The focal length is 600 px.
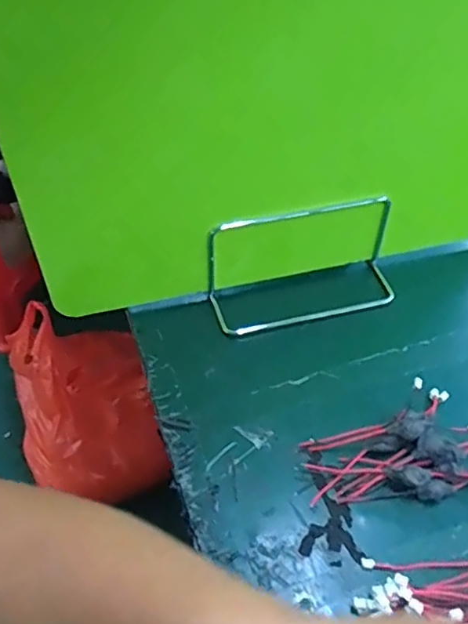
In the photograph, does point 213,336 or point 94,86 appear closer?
point 94,86

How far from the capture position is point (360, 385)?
44.9 centimetres

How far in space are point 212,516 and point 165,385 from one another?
0.103 meters

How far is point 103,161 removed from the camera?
41.8cm

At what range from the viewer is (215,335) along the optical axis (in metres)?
0.478

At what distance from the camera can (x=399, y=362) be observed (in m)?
0.462

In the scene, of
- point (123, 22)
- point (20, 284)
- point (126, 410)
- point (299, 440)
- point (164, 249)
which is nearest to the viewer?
point (123, 22)

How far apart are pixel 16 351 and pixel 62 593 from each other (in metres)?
0.826

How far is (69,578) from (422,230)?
376 mm

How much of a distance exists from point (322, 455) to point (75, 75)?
0.286 m

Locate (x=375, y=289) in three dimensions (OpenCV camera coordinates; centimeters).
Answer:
(11.8, -1.9, 50.6)

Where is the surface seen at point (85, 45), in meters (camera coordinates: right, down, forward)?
(-0.078, -0.140, 0.310)

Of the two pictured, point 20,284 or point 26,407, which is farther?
point 20,284

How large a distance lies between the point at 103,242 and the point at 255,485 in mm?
229

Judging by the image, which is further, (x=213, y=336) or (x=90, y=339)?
(x=90, y=339)

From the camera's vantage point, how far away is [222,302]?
0.495 m

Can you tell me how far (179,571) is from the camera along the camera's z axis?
0.267m

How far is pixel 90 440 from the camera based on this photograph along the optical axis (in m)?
0.950

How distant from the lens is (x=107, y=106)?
36.9cm

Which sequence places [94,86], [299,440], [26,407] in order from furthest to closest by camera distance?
[26,407] > [299,440] > [94,86]

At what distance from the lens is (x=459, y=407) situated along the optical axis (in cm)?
43.3

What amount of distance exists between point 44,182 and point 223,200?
15.9 centimetres

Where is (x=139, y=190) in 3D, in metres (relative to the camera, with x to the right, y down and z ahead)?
(-0.074, -0.095, 0.466)
